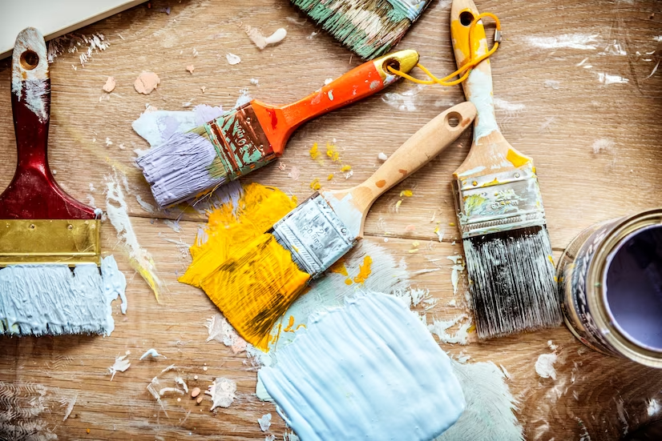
### How far does the paintbrush with light blue paint @ (254, 134) lie from the point of view of this shot in cm?
48.0

### Now find how far the orange plastic brush handle @ (331, 96) is from the paintbrush with light blue paint @ (254, 134). Measure in cm.
6.3

### Estimate how far the orange hanging loop @ (464, 68) lies from the point at (234, 322) in the physical scene. Measure in cm.
25.6

### Could you estimate how far the orange plastic brush handle @ (331, 96) is from the camera in cm?
48.2

### So how far away from us is the orange hanging loop @ (464, 68) in this picture in cm?
48.5

### Say how far the point at (154, 275) is from the point at (611, 34). Measure in cm.
39.6

